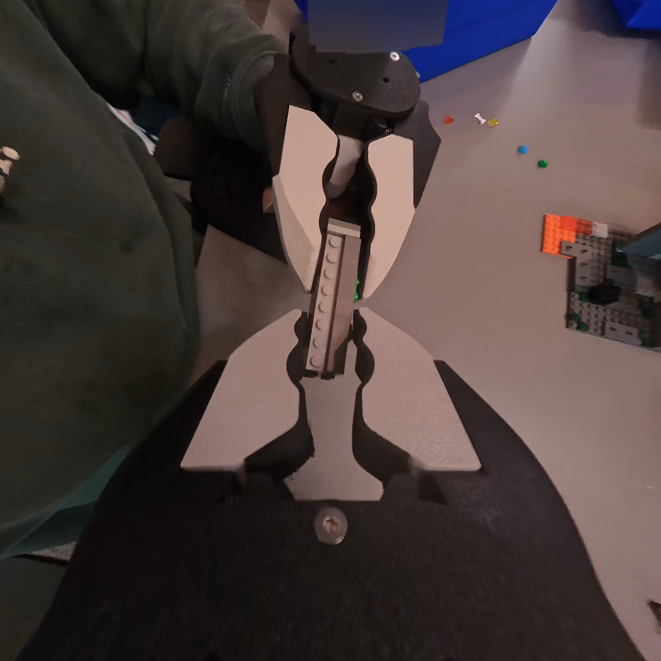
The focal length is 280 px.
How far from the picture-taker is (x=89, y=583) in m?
0.046

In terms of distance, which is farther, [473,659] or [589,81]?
[589,81]

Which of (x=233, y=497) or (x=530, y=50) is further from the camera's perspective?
(x=530, y=50)

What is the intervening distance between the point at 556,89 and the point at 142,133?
117.7cm

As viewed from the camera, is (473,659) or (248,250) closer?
(473,659)

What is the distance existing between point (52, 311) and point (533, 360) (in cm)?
38.7

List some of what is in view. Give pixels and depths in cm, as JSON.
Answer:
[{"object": "grey-and-orange build", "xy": [608, 286], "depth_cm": 27.4}]

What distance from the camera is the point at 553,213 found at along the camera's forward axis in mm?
314

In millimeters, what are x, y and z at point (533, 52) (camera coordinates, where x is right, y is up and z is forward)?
(271, 372, 371)

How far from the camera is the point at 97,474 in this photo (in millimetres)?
213

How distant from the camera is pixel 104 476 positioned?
21.8 cm

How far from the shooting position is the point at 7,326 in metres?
0.151

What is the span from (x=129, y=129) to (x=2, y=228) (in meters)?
0.191

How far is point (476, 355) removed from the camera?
0.900ft

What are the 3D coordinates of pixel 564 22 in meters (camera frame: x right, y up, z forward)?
(0.325, 0.429, 0.386)

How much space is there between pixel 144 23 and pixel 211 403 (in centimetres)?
34.4

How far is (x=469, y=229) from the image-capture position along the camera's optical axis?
307 mm

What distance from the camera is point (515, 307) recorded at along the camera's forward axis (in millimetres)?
287
